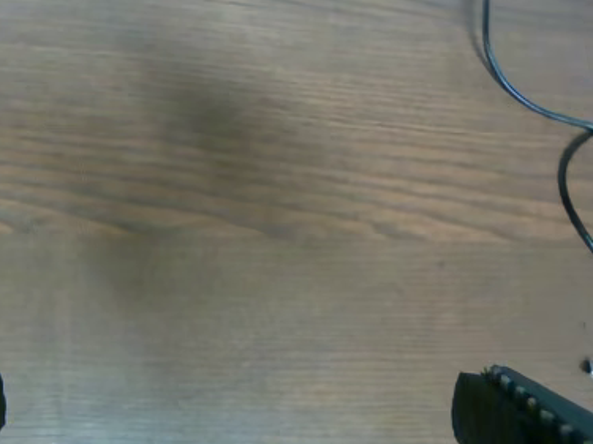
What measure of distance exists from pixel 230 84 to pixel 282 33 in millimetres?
65

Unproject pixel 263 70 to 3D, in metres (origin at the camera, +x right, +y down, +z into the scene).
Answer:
(-0.026, -0.116, 0.389)

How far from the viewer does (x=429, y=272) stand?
37.1 cm

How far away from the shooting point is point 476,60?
17.41 inches

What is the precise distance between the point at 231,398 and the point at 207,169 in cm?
15.1

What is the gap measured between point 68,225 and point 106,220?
0.079 feet

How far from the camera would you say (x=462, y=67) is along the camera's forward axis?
437 mm

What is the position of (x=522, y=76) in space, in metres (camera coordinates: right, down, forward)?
(0.186, -0.121, 0.449)

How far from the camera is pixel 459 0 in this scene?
1.508 feet

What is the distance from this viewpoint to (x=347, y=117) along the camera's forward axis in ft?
1.294

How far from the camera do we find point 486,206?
15.74 inches

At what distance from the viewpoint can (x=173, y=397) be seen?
0.994ft

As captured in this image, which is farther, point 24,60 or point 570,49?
point 570,49

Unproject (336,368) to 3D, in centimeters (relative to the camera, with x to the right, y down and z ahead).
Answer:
(2.4, 9.4, 33.4)

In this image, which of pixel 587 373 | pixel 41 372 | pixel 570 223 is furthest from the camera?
pixel 570 223

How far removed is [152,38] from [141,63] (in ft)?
0.079

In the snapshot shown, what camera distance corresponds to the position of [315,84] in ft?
1.301

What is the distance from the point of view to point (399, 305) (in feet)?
1.173

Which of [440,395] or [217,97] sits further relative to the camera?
[217,97]

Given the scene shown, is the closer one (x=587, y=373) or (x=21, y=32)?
(x=21, y=32)

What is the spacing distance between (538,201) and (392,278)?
0.452ft

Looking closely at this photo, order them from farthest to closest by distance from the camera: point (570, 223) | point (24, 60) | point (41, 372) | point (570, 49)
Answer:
1. point (570, 49)
2. point (570, 223)
3. point (24, 60)
4. point (41, 372)

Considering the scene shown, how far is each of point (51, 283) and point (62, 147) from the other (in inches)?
3.67
